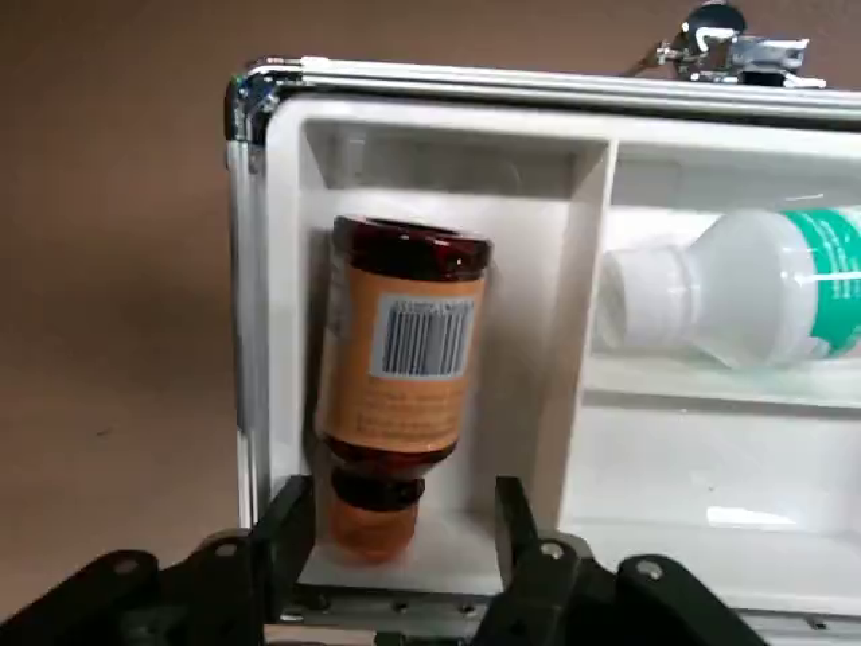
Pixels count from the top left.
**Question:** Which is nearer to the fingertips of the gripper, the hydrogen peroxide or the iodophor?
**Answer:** The iodophor

